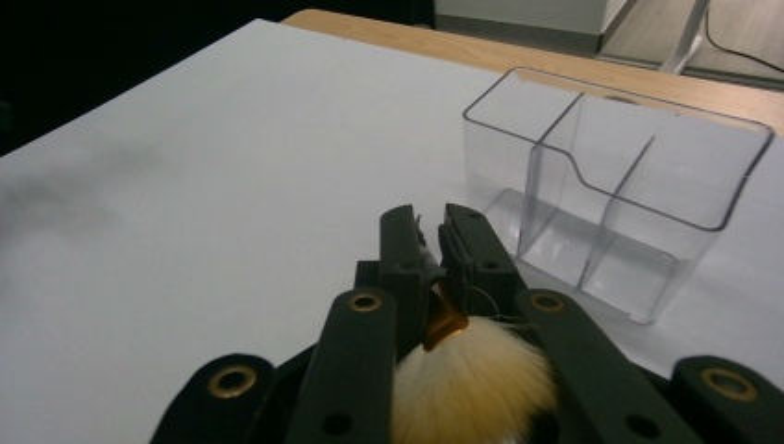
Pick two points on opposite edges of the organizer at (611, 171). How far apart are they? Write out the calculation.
Physical size ≈ 12.3 cm
Opposite edges: (465, 126), (719, 231)
Size in pixels = √((719 - 465)² + (231 - 126)²) = 275 px
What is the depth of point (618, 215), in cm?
18.9
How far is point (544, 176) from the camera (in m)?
0.206
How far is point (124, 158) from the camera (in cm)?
43.1
